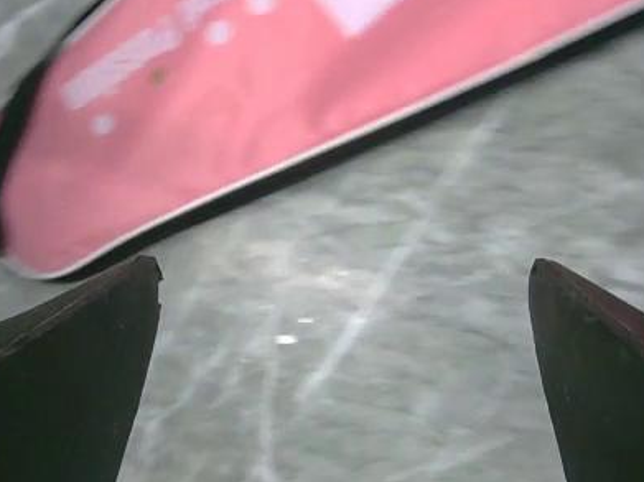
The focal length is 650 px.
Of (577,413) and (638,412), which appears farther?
(577,413)

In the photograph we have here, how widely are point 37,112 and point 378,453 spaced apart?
24.5 centimetres

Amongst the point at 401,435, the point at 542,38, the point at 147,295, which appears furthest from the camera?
the point at 401,435

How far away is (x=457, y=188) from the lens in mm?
303

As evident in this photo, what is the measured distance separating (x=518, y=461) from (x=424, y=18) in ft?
0.696

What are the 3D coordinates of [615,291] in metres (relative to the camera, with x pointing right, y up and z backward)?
(0.133, -0.023, -0.288)

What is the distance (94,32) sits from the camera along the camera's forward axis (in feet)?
1.055

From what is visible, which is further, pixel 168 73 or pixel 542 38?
pixel 168 73

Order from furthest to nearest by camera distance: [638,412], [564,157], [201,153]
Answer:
[201,153] > [564,157] > [638,412]

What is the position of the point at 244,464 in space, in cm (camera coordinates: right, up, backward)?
(-4.1, -12.0, -36.1)

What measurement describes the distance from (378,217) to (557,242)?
0.085 m

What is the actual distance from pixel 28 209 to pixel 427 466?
0.241 metres

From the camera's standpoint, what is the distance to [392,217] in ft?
1.033

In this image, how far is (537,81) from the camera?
285 millimetres

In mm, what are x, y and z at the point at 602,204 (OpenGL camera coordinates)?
(126, 16, -284)

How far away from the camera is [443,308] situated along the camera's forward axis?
1.028 feet

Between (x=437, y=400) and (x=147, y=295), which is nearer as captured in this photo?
(x=147, y=295)

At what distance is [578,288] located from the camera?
119 mm

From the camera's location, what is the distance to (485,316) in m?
0.308

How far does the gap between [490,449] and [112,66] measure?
262 mm

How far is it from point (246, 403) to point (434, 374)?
10.4 cm

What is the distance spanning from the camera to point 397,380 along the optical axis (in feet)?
1.070

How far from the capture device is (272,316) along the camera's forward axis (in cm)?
34.3
